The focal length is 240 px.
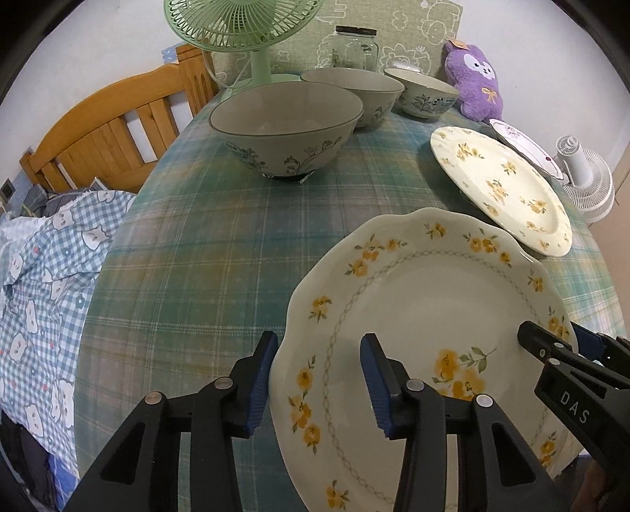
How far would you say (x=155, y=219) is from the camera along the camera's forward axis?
18.8 cm

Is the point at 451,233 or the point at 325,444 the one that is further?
the point at 451,233

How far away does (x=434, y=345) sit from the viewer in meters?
0.130

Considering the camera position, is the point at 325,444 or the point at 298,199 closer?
the point at 325,444

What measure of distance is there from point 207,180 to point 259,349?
0.631ft

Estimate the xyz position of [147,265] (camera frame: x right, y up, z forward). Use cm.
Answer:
(-14.1, 0.8, 16.3)

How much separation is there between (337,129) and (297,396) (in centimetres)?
15.7

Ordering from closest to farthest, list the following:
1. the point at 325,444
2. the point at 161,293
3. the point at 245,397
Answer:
the point at 245,397 → the point at 325,444 → the point at 161,293

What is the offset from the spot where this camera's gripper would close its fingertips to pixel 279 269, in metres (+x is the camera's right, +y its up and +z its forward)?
(-0.026, 0.038, 0.033)

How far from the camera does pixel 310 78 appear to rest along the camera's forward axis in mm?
227

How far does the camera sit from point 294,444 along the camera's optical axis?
8.4cm

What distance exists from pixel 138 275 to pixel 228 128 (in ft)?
0.461

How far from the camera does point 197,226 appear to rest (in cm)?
18.3

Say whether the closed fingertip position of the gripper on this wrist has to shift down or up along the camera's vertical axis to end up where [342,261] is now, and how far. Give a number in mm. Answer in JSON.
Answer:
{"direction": "up", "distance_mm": 42}

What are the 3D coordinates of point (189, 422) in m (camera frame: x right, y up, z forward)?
(-0.043, -0.049, 0.062)

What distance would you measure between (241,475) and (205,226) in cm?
18.3

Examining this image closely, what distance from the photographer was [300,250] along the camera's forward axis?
171 mm

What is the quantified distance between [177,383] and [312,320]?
0.096 m

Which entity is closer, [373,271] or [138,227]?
[373,271]

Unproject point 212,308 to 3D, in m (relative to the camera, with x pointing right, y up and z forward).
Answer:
(-0.069, -0.023, 0.148)

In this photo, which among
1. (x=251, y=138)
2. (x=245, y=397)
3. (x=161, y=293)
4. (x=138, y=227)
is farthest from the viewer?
(x=138, y=227)

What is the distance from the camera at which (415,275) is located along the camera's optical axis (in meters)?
0.145

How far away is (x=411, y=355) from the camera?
0.127 meters

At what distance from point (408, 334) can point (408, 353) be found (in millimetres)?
11

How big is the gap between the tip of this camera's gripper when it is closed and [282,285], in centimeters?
4.5

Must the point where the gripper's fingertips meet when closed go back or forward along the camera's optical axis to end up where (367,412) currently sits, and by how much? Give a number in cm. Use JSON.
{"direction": "back", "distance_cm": 2.2}

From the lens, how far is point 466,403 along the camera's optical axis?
6.7 centimetres
